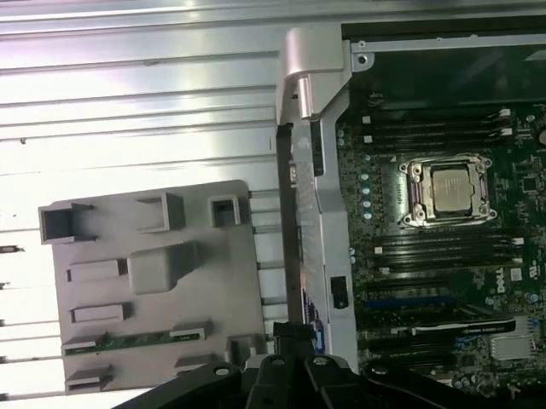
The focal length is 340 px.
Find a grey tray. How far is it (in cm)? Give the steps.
Location: (214, 273)
Endpoints: (56, 299), (257, 275)
Size in the image = √((257 − 56)² + (299 − 275)²) = 202 px
Actual size ≈ 21.6 cm
Depth = focal length × actual size / size in the image = 340 × 21.6 / 202 = 36.4 cm
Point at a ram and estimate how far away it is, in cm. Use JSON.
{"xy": [137, 342], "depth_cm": 35.4}
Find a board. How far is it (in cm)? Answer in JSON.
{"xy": [444, 247], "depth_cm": 35.9}
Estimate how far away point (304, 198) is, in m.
0.28
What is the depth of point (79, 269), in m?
0.35
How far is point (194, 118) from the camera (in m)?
0.38
